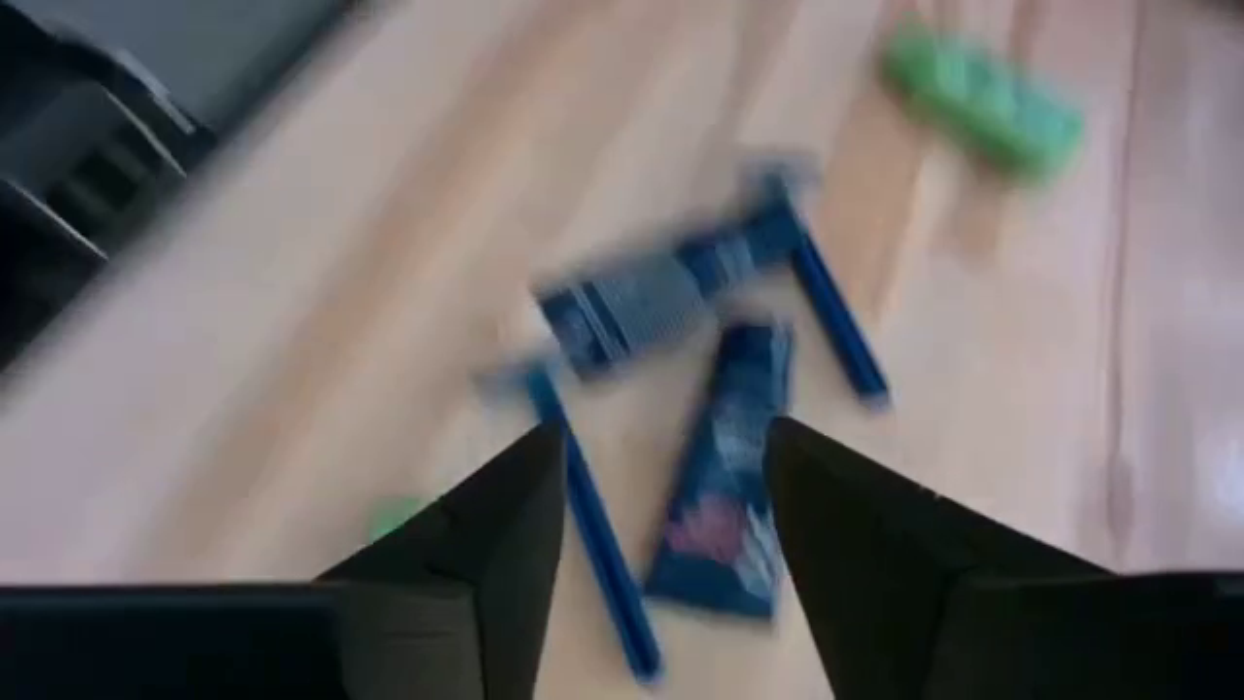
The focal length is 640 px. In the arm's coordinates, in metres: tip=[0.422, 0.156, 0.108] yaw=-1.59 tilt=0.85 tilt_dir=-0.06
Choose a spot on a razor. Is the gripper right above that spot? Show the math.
Razor: pixel (593, 555)
Spot straight below the gripper: (633, 563)
Offset right in the image ≈ -0.013 m
Offset up in the image ≈ 0.002 m
Image right, in the arm's axes = (cos(yaw), sin(yaw)) = (cos(-1.59), sin(-1.59)) = (-0.019, -1.000)
Image up, in the arm's axes = (-sin(yaw), cos(yaw)) = (1.000, -0.019)
Move = offset right × image right + offset up × image up = -0.013 × (-0.019, -1.000) + 0.002 × (1.000, -0.019) = (0.002, 0.013) m
Goal = tip + move = (0.422, 0.156) + (0.002, 0.013) = (0.424, 0.169) m
Distance to move = √(0.002² + 0.013²) = 0.013 m
Lined up (within 0.02 m)? 0.013 < 0.02, so yes
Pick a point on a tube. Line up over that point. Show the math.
Tube: pixel (714, 489)
Spot straight below the gripper: (633, 563)
Offset right in the image ≈ 0.027 m
Offset up in the image ≈ 0.024 m
Image right, in the arm's axes = (cos(yaw), sin(yaw)) = (cos(-1.59), sin(-1.59)) = (-0.019, -1.000)
Image up, in the arm's axes = (-sin(yaw), cos(yaw)) = (1.000, -0.019)
Move = offset right × image right + offset up × image up = 0.027 × (-0.019, -1.000) + 0.024 × (1.000, -0.019) = (0.023, -0.027) m
Goal = tip + move = (0.422, 0.156) + (0.023, -0.027) = (0.445, 0.129) m
Distance to move = √(0.023² + (-0.027)²) = 0.035 m
Lined up already (within 0.02 m)? 0.035 ≥ 0.02, so no
